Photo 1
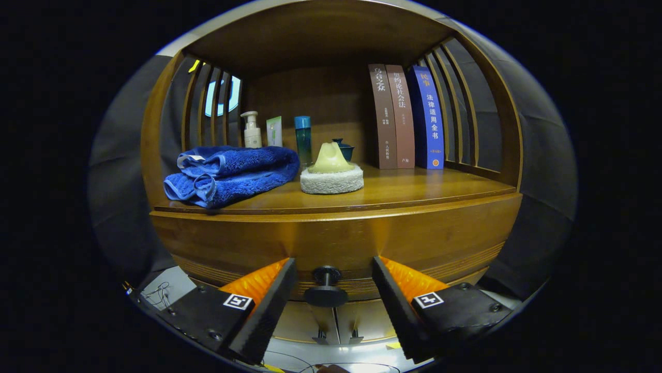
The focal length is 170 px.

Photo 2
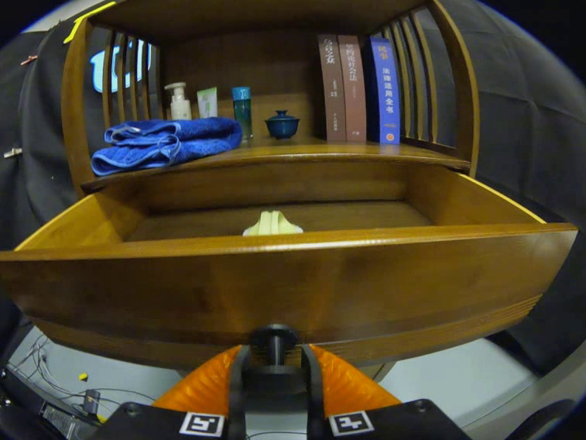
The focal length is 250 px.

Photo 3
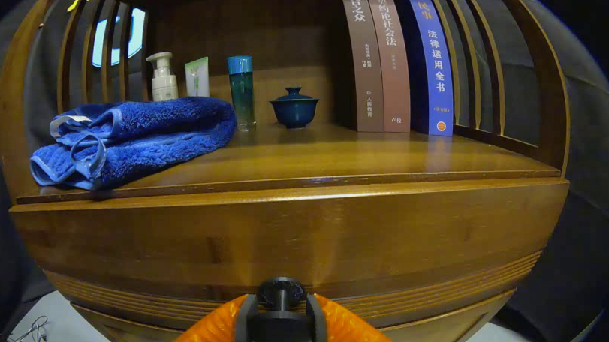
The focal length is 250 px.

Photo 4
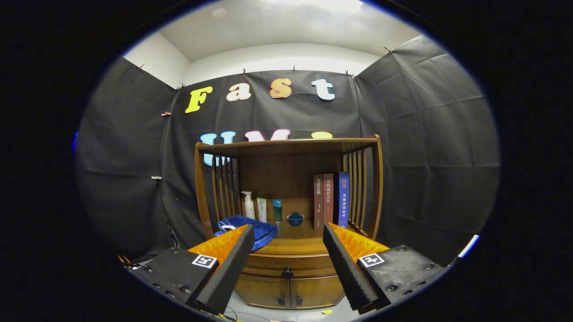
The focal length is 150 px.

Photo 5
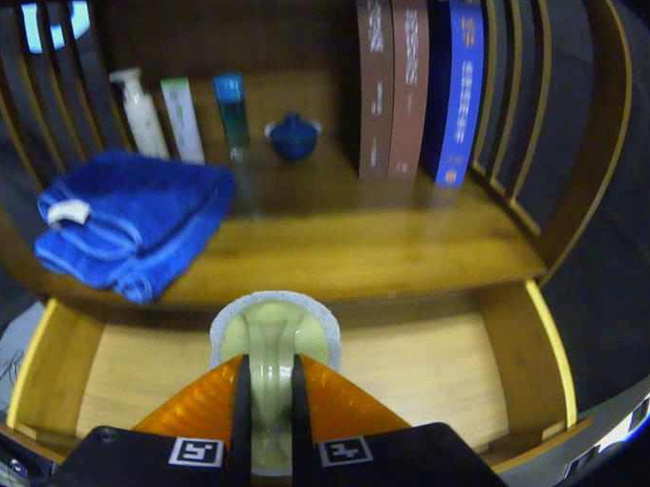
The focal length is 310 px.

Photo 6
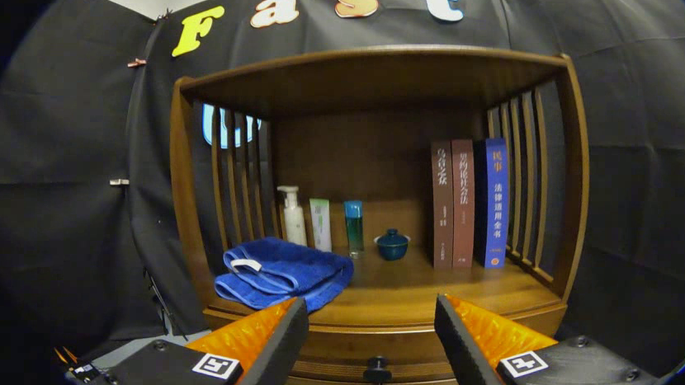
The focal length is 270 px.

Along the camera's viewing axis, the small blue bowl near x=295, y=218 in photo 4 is 0.604 m out.
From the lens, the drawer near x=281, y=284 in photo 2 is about 0.120 m away.
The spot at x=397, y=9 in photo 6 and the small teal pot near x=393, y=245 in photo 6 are 1.162 m apart.
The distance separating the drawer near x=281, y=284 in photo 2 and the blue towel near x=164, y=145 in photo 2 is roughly 0.254 m.
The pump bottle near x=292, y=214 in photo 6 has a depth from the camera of 0.596 m.
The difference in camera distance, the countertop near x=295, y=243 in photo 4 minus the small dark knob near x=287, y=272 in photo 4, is 0.113 m.
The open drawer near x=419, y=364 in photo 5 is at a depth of 0.318 m.
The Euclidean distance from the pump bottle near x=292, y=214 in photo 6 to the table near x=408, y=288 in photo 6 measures 0.315 m.
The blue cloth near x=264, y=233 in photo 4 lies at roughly 0.455 m from the camera.
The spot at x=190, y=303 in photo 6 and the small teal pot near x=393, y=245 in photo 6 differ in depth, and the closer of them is the small teal pot near x=393, y=245 in photo 6.
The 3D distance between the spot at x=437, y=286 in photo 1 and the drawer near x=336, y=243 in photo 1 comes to 0.085 m.
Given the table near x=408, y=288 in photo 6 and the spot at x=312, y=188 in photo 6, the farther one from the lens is the spot at x=312, y=188 in photo 6.
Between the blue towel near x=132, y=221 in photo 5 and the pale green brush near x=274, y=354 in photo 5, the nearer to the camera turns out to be the pale green brush.
